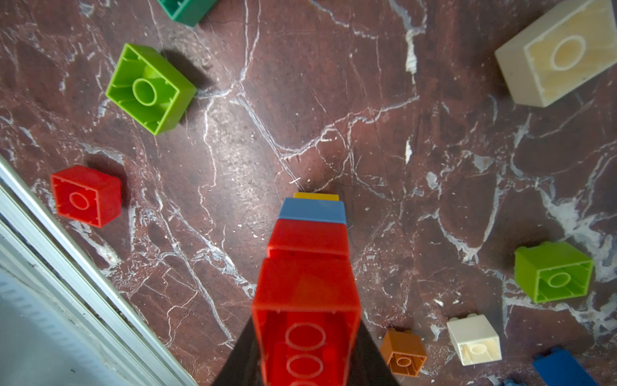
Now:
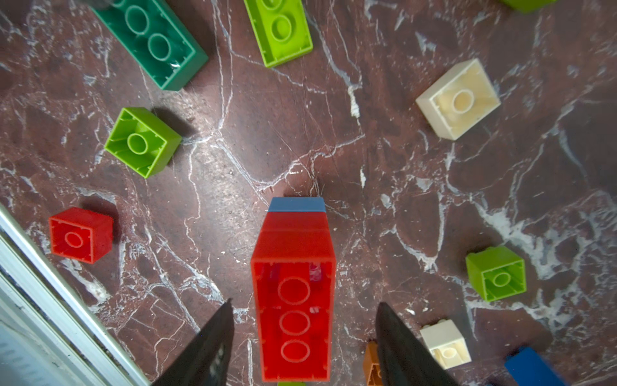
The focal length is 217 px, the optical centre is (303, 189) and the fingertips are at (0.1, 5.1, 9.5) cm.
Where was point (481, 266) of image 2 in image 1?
[538, 264]
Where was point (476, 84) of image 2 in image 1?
[593, 29]
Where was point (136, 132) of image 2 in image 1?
[143, 77]
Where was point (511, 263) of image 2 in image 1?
[576, 263]
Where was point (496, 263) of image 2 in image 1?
[557, 261]
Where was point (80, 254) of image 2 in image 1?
[87, 217]
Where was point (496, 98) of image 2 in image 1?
[615, 50]
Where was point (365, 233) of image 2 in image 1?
[401, 216]
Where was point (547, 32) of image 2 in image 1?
out of view
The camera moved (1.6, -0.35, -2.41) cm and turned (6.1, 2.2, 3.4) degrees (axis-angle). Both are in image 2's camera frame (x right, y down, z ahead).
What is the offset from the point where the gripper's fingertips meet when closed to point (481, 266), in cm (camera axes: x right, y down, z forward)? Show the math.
In image 1: (538, 264)
Lens distortion: small
Without the rotation = (538, 264) rotated by (-6.1, -2.2, -3.4) degrees = (534, 273)
Disparity in x = 534 - 481 = 53 px
Pixels from centre = 534 - 303 = 231 px
Depth = (focal length * move right - pixels from centre * move ahead) / disparity = (217 * 1.6 - 231 * (-2.41)) / 53 = (347.2 - (-556.71)) / 53 = 903.91 / 53 = 17.1 cm
Right of the camera ~ 14.1 cm
Down from the camera ~ 5.7 cm
Offset = (right, down, depth) - fingertips = (14.1, 5.7, 17.1) - (0.1, 5.1, 9.5) = (14.0, 0.6, 7.6) cm
If I closed now, would that point be between the fingertips? no
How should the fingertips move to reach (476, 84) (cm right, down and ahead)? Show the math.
In image 1: (593, 29)
Lens distortion: small
Without the rotation = (593, 29) rotated by (-6.1, -2.2, -3.4) degrees = (544, 54)
Disparity in x = 544 - 476 = 68 px
Pixels from centre = 544 - 303 = 241 px
Depth = (focal length * move right - pixels from centre * move ahead) / disparity = (217 * 1.6 - 241 * (-2.41)) / 68 = (347.2 - (-580.81)) / 68 = 928.01 / 68 = 13.6 cm
Right of the camera ~ 10.9 cm
Down from the camera ~ -6.1 cm
Offset = (right, down, depth) - fingertips = (10.9, -6.1, 13.6) - (0.1, 5.1, 9.5) = (10.8, -11.2, 4.1) cm
If I closed now, would that point be between the fingertips? no
